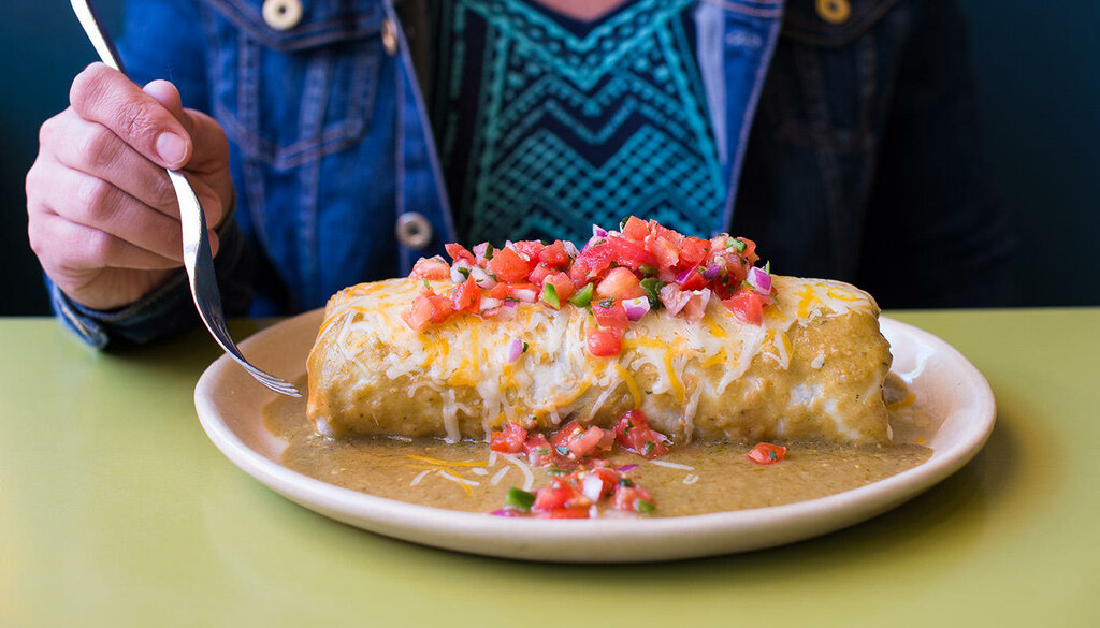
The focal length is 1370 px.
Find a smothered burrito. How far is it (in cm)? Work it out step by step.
Pixel: (602, 346)
Opposite edges: (316, 346), (887, 346)
Span in pixels = 887 - 316 = 571 px
True span ≈ 22.5 cm
Depth = focal length · true span / span in pixels = 1370 · 22.5 / 571 = 54.0 cm
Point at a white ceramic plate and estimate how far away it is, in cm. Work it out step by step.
Pixel: (596, 536)
Opposite edges: (206, 432), (959, 464)
Span in pixels = √((959 - 206)² + (464 - 432)²) = 754 px
True span ≈ 25.0 cm
Depth = focal length · true span / span in pixels = 1370 · 25.0 / 754 = 45.4 cm
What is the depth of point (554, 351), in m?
0.537
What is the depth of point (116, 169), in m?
0.568
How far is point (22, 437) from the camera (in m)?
0.551
